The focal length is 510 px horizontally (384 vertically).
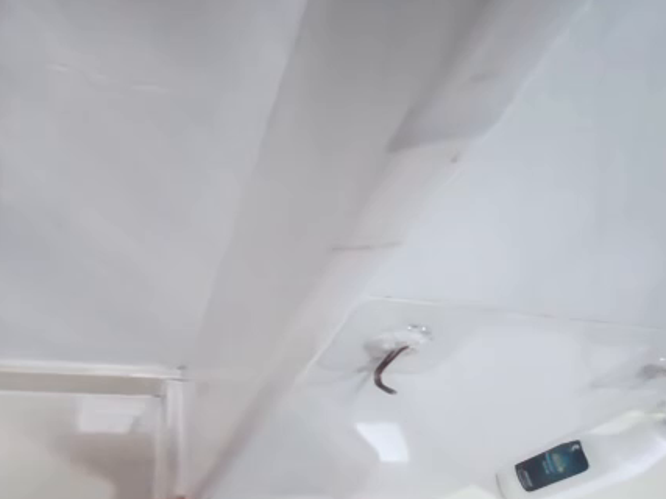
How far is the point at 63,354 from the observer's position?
0.461 metres

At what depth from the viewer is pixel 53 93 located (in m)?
0.303

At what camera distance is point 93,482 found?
413 mm

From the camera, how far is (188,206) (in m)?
0.382

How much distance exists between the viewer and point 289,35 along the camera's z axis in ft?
1.064
